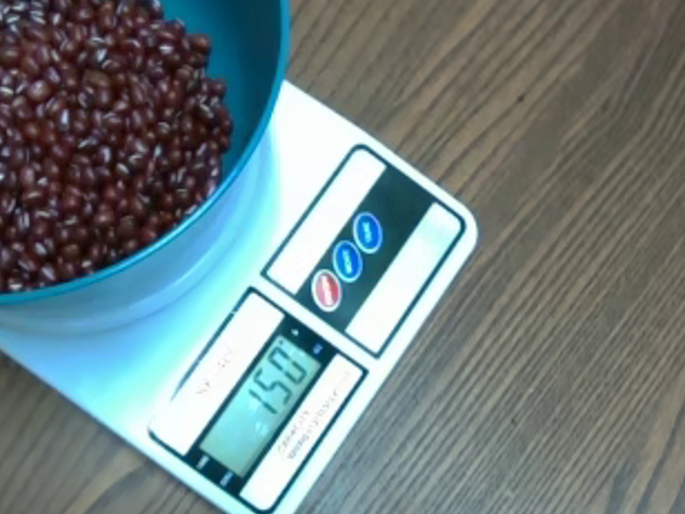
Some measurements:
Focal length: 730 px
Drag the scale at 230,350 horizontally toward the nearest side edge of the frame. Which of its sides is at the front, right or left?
Left.
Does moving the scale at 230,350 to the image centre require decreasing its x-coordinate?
No.
